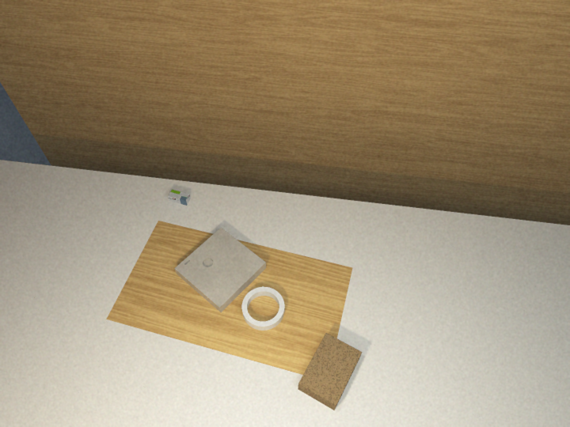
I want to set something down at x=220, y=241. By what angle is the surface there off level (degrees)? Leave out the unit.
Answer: 0
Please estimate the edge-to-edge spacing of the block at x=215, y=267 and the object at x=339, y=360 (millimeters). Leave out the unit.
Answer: 225
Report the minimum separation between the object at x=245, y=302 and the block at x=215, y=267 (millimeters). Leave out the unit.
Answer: 22
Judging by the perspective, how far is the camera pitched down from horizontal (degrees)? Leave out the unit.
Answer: 55
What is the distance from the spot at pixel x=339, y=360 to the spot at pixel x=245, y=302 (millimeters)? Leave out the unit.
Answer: 252
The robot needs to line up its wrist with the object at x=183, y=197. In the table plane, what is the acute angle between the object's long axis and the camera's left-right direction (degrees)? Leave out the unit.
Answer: 18
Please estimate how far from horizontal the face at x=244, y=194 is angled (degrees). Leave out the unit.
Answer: 0
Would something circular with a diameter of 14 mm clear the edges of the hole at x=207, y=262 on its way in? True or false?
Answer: True.
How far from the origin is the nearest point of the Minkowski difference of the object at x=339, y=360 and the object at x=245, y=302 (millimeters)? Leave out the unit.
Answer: 109
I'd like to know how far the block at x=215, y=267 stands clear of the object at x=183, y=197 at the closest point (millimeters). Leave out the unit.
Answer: 139
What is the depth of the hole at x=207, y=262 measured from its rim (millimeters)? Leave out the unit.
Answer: 8
